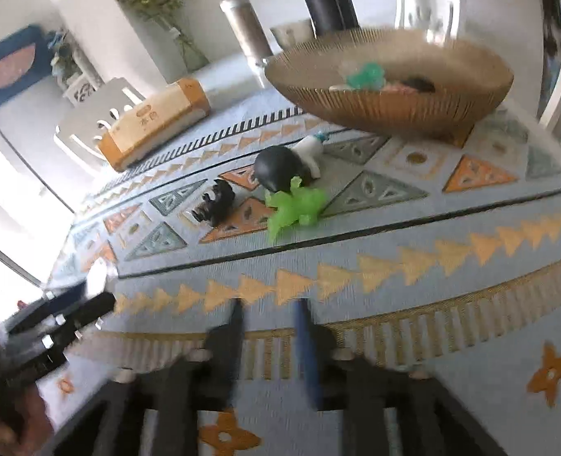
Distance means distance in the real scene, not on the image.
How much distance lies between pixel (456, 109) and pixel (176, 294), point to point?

Estimated: 0.243 m.

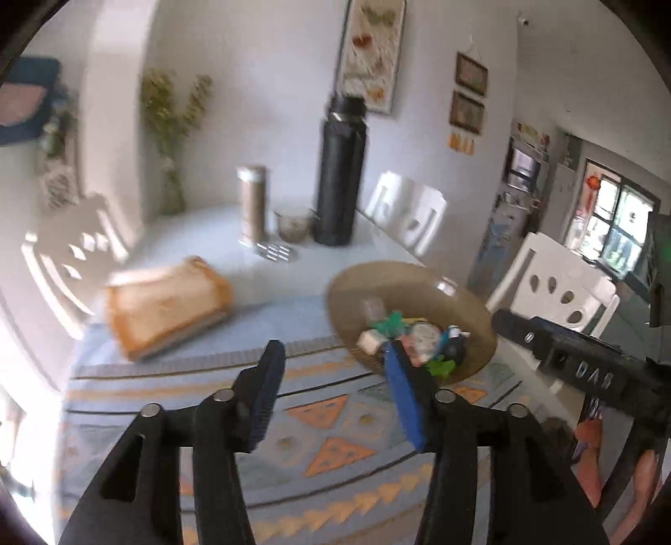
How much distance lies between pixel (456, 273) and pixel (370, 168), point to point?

Estimated: 1.023 m.

